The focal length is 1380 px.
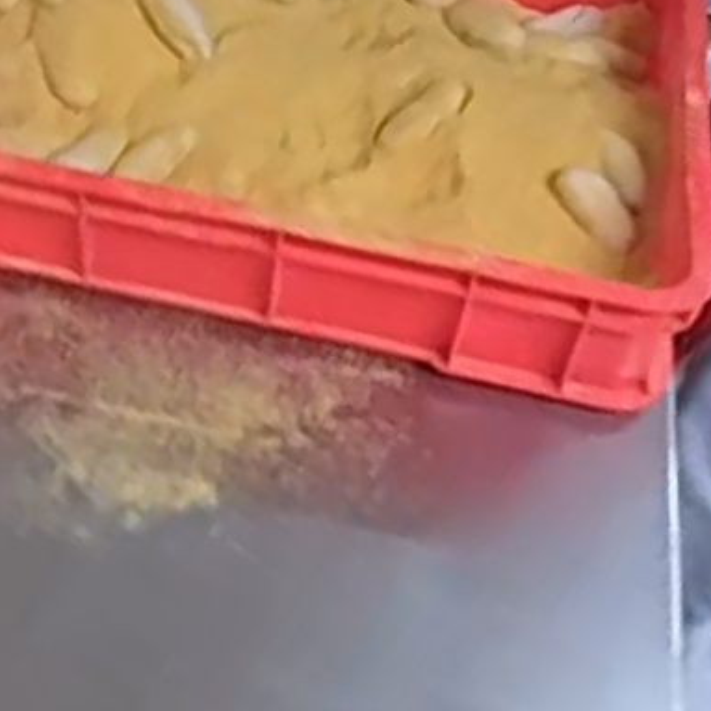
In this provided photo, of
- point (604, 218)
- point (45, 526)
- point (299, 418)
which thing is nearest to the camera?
point (45, 526)

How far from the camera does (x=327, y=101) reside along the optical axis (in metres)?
0.923

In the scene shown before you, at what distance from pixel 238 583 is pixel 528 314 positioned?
223 millimetres

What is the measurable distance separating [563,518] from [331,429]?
0.459ft

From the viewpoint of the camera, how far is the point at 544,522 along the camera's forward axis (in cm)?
80.2

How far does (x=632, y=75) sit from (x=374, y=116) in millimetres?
250

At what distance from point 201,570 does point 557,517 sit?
0.207 metres

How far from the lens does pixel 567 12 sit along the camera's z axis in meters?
1.075

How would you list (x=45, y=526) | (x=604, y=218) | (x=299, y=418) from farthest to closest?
(x=604, y=218) > (x=299, y=418) > (x=45, y=526)

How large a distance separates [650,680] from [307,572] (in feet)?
0.612

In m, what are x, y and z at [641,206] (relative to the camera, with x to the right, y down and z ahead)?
(0.184, -0.097, 0.906)

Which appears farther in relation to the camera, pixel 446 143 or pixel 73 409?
pixel 446 143

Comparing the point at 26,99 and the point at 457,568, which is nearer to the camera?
the point at 457,568

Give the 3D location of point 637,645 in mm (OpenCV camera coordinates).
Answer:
(148, 152, 765)

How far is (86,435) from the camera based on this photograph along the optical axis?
2.574 feet

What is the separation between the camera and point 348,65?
0.957 meters

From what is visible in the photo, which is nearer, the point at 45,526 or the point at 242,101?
the point at 45,526

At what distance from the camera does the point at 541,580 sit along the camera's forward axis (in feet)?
2.561

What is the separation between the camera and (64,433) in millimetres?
783

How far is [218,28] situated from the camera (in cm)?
93.7

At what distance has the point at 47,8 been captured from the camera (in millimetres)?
890

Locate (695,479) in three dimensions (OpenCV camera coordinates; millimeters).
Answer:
(306, 111, 1300)

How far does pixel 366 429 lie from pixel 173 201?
0.175m
